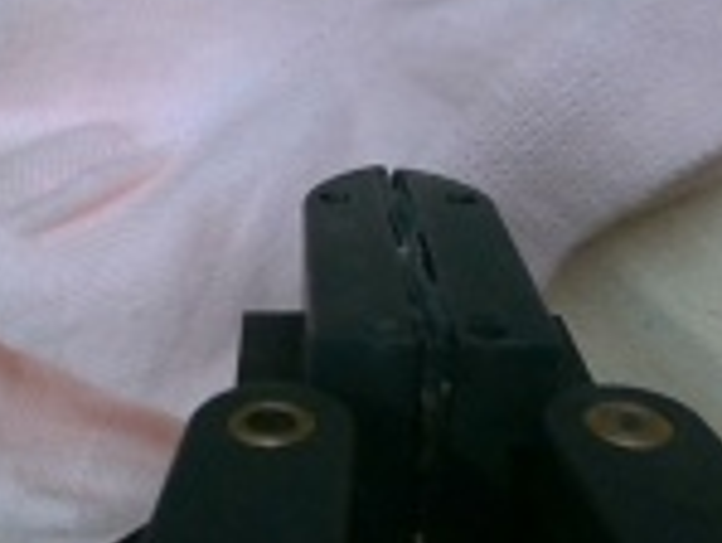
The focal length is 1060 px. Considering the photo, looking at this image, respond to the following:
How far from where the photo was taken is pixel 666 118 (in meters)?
0.112

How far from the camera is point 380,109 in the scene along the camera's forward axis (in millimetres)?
104

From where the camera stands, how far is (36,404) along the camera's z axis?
0.394 feet

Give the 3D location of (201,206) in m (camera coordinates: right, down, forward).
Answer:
(-0.016, -0.007, 0.107)

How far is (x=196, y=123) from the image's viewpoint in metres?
0.119

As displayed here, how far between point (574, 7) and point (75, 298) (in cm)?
6.2

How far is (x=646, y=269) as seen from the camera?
0.125 m

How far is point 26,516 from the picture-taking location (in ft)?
0.378

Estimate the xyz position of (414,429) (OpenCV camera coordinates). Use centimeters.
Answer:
(0.3, 1.0, 7.2)

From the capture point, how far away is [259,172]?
106mm

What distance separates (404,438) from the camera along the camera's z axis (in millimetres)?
72

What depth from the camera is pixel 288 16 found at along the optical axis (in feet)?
0.400

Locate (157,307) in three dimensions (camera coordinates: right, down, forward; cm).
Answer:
(-2.0, 0.3, 10.4)

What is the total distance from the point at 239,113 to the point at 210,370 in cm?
3.2

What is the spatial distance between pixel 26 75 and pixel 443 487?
0.077 meters
